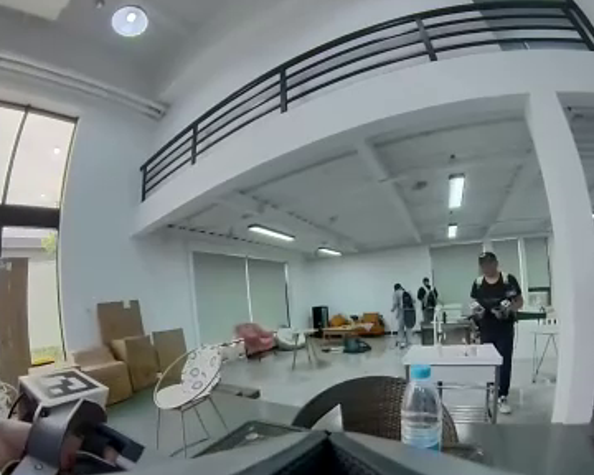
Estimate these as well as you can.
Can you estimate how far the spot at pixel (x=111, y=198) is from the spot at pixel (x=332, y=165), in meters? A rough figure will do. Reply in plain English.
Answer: Straight-line distance, the spot at pixel (x=332, y=165) to the spot at pixel (x=111, y=198): 3.3m.
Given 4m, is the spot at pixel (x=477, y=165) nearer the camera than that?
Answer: Yes
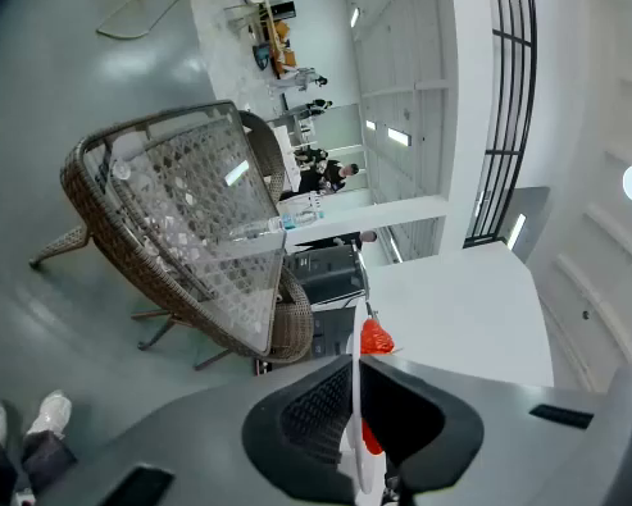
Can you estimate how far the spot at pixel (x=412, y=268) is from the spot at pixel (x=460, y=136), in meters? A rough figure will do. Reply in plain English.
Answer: Straight-line distance, the spot at pixel (x=460, y=136) to the spot at pixel (x=412, y=268): 1.8m.
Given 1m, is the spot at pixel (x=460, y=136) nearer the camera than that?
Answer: No
